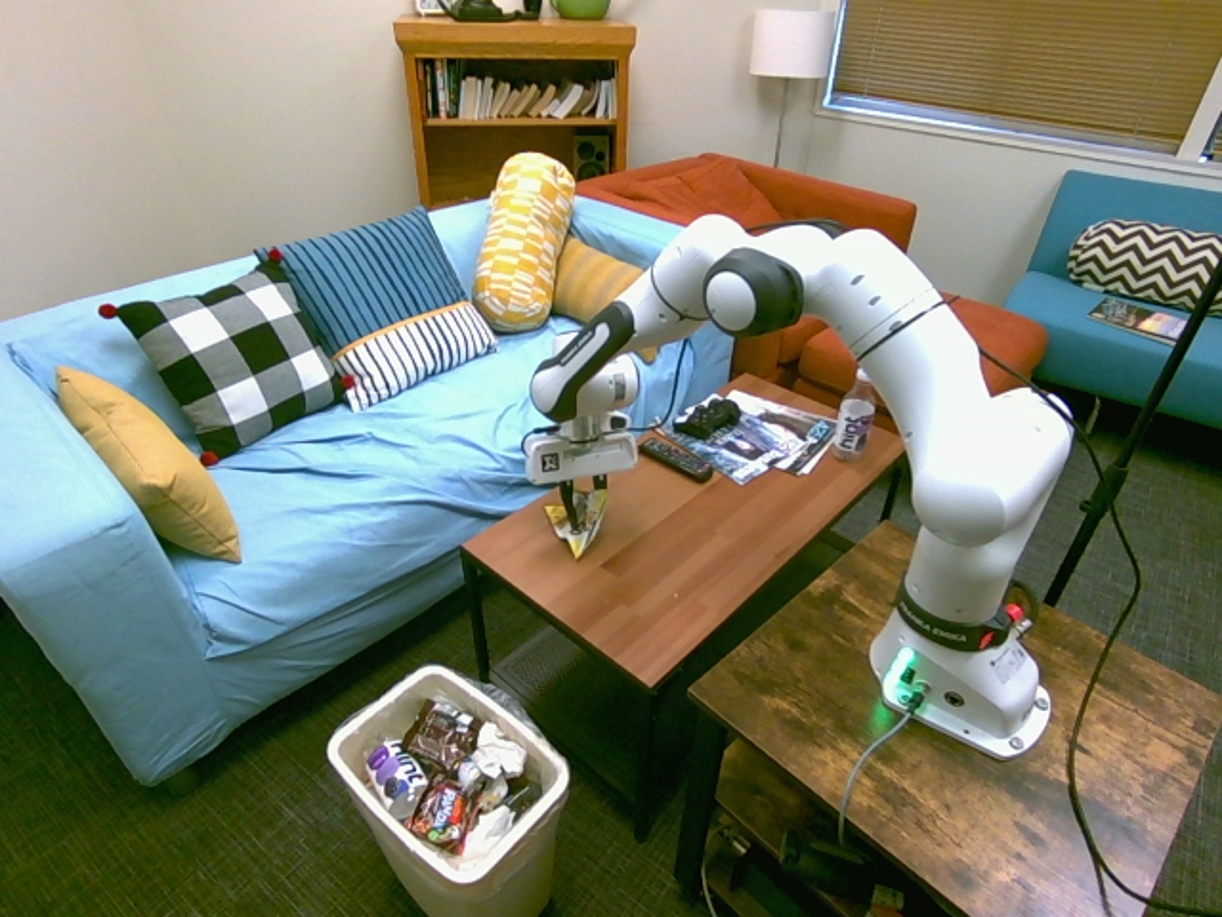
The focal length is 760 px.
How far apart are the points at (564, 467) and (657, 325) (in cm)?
37.6
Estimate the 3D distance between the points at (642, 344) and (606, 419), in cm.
27.0
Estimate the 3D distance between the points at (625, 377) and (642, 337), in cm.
16.4
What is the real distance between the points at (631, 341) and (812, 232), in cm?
27.7
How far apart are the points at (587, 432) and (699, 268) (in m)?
0.416
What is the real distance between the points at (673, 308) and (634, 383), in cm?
22.4
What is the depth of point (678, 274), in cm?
97.4
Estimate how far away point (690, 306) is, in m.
0.993
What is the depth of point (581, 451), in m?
1.322
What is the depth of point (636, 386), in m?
1.215
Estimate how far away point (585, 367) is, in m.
1.089
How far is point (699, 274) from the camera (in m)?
0.957
